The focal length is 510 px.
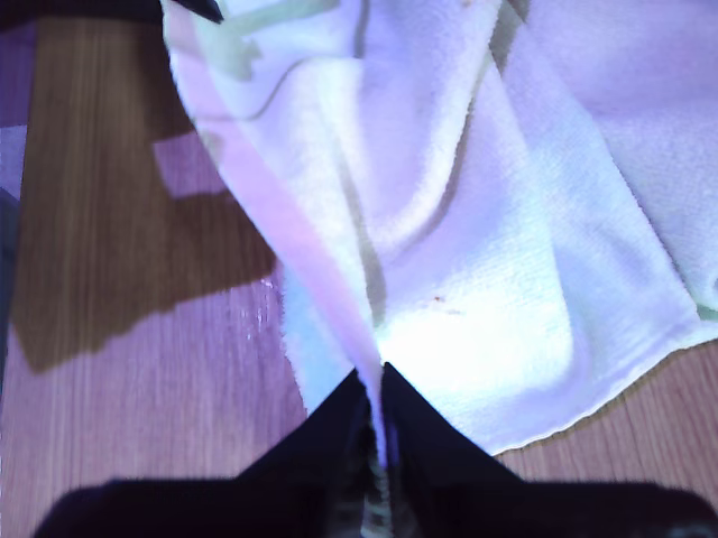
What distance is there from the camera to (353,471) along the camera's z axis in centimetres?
9.8

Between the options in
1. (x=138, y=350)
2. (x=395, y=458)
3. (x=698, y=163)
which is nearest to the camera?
(x=395, y=458)

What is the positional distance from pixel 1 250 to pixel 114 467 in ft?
0.295

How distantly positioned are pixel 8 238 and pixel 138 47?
3.49 inches

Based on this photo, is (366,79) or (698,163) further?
(366,79)

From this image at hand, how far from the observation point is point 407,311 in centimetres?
15.4

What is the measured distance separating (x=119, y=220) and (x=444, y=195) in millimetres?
117

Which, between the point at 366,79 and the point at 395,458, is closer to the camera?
the point at 395,458

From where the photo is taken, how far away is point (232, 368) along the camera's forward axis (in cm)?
17.0

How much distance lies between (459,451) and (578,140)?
0.117m

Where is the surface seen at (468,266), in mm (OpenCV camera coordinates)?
(31, -2, 154)

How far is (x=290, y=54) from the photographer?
7.20 inches

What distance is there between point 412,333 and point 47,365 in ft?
0.403

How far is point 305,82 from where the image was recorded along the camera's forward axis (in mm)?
167

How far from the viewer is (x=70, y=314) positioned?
0.577 feet

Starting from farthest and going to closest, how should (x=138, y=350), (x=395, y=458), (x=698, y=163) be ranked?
(x=138, y=350) > (x=698, y=163) > (x=395, y=458)

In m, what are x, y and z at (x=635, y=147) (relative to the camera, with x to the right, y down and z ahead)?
(0.083, -0.038, 0.157)

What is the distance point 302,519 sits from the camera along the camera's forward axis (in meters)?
0.058

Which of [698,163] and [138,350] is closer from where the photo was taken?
[698,163]

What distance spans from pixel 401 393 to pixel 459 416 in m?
0.053

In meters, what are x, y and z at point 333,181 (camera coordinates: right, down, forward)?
(-0.010, -0.029, 0.161)

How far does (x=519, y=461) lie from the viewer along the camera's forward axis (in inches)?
6.31

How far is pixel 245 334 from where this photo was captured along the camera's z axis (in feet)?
0.566
